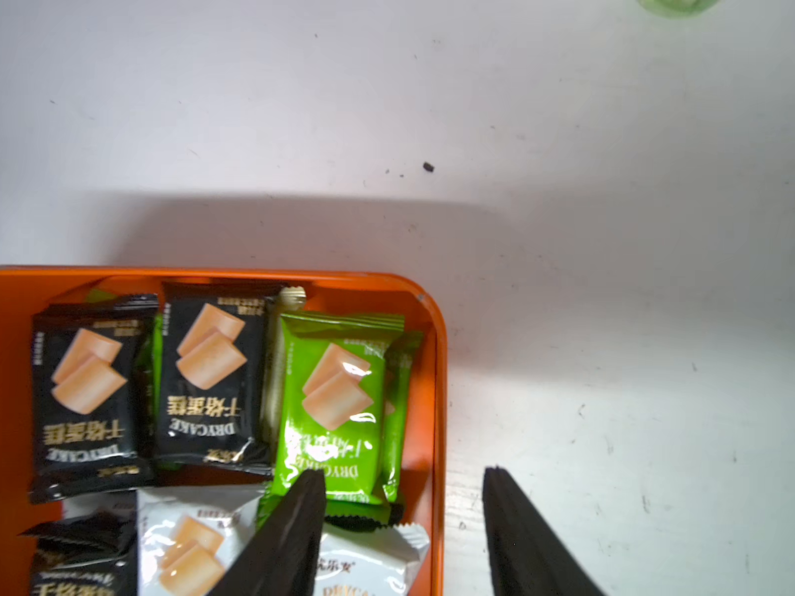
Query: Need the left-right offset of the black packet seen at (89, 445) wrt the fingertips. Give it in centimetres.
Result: About 12.8 cm to the left, I think.
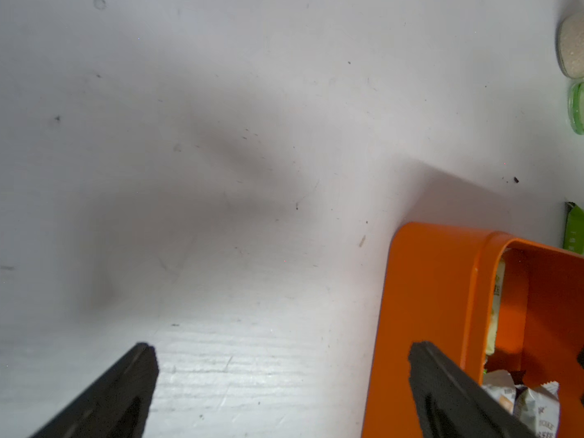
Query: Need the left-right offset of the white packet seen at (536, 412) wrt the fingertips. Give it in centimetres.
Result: About 18.5 cm to the right, I think.
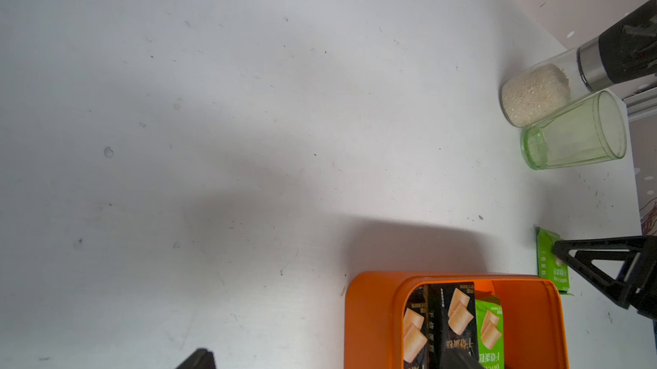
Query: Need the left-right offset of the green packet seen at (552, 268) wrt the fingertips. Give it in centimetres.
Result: About 27.6 cm to the right, I think.
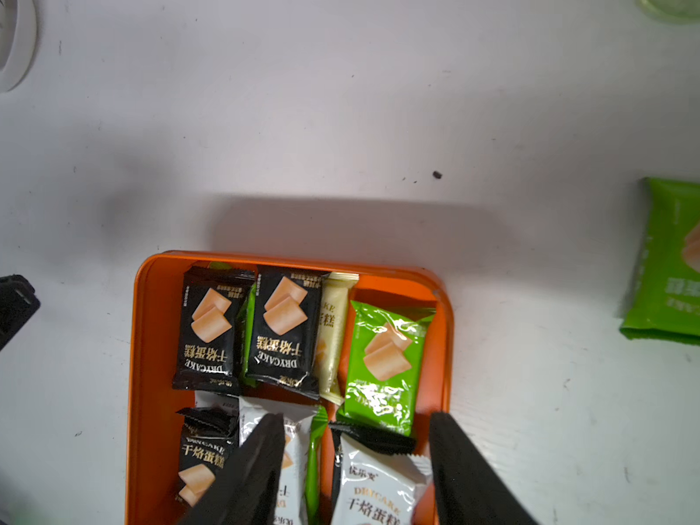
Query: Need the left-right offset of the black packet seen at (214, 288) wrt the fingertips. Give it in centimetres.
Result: About 9.1 cm to the left, I think.
